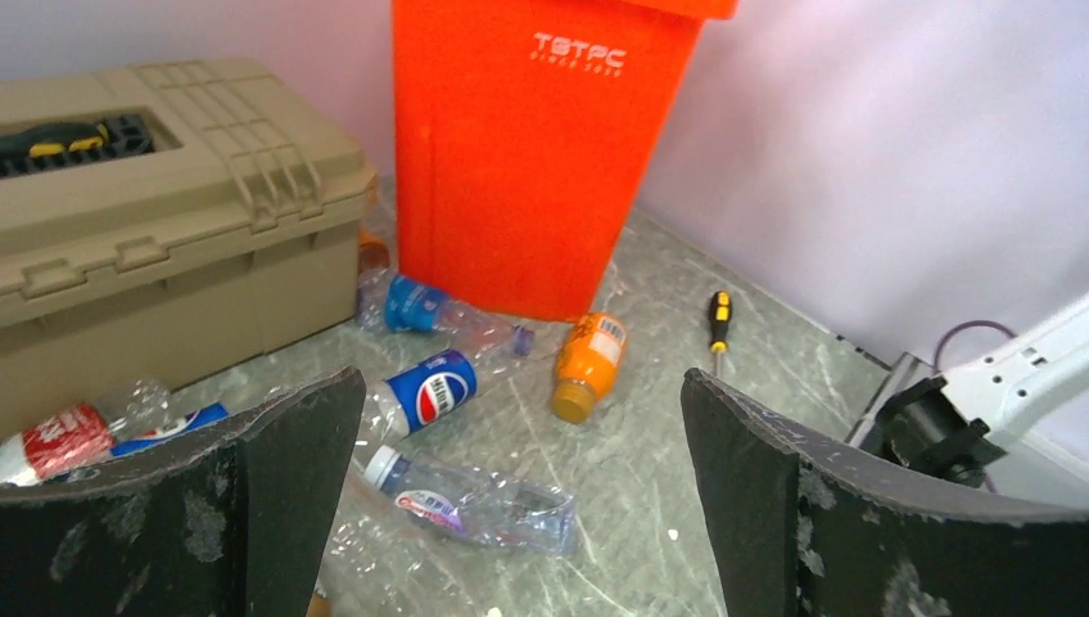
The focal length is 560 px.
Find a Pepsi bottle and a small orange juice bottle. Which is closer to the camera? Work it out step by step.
Pepsi bottle: at (410, 399), depth ≈ 48.1 cm
Small orange juice bottle: at (591, 354), depth ≈ 56.3 cm
Depths: 48.1 < 56.3
Closer to the camera: Pepsi bottle
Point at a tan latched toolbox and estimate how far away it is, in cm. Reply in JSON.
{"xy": [179, 247], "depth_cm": 38.9}
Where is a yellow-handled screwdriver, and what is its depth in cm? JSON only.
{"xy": [719, 314], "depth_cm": 70.7}
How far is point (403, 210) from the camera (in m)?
0.58
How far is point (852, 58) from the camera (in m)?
0.67
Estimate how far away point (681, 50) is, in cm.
45.1
